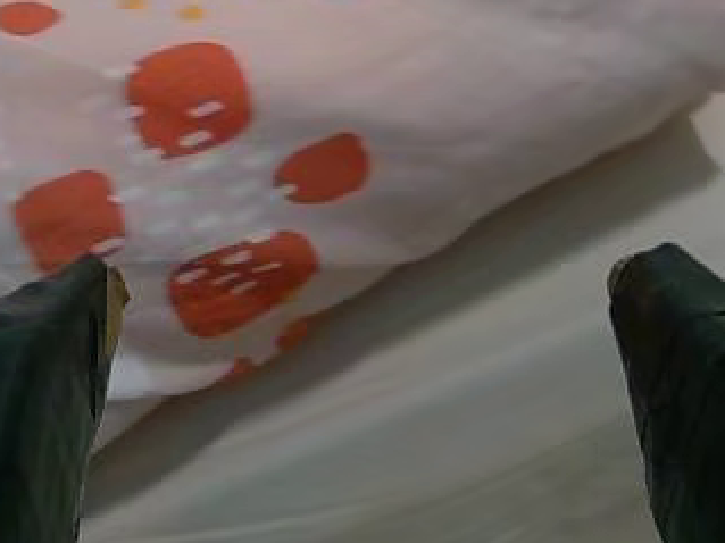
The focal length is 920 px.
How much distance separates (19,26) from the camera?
0.887 ft

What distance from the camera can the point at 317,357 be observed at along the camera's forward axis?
0.33 metres

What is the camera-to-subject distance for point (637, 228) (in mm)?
361

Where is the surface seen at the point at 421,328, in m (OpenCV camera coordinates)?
(0.020, 0.019, 0.334)

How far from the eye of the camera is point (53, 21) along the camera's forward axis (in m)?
0.27

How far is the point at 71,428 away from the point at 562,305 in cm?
27.0

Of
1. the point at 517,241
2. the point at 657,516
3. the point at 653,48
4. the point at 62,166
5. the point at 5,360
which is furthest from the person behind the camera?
the point at 517,241

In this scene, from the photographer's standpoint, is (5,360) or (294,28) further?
(294,28)

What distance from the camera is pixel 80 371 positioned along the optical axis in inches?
3.53

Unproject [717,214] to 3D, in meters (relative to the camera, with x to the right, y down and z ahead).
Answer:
(0.133, -0.022, 0.365)

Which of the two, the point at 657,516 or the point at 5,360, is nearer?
the point at 5,360

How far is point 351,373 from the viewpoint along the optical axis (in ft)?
1.05

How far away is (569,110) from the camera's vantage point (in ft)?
0.96

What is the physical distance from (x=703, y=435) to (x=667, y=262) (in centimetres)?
2.2

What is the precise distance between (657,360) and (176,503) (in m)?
0.23

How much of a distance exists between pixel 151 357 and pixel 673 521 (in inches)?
7.97

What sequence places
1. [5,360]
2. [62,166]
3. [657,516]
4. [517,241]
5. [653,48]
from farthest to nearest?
[517,241]
[653,48]
[62,166]
[657,516]
[5,360]

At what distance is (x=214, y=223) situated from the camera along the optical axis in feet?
0.86

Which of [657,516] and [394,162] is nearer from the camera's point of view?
[657,516]

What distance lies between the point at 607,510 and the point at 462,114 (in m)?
0.17

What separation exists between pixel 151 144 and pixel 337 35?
0.07 metres

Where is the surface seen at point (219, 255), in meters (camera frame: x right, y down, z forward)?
(-0.041, -0.005, 0.263)

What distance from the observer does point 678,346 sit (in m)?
0.09
